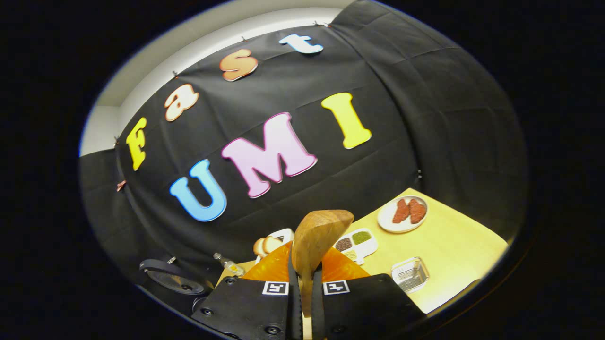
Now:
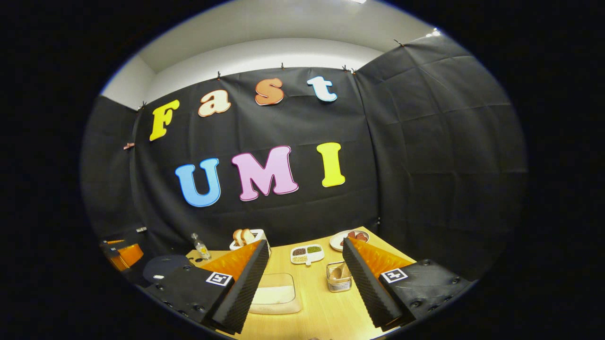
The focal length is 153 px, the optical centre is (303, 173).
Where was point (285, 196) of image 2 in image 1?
[303, 176]
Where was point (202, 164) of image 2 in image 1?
[192, 172]
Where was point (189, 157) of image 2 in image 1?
[177, 170]
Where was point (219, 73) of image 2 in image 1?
[175, 72]
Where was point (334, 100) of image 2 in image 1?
[321, 51]
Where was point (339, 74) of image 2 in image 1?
[313, 29]
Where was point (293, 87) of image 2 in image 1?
[265, 50]
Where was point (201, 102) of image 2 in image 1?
[165, 107]
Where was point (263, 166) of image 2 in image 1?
[262, 147]
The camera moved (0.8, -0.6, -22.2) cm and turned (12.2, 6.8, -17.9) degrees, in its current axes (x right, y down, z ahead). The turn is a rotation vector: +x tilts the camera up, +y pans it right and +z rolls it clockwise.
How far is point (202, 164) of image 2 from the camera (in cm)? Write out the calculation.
Match in image 1: (192, 172)
Lens distortion: too large to triangulate
Depth by eye ≈ 75.6 cm
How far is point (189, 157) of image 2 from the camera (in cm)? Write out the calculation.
Match in image 1: (177, 170)
Lens distortion: too large to triangulate
Depth by eye ≈ 72.9 cm
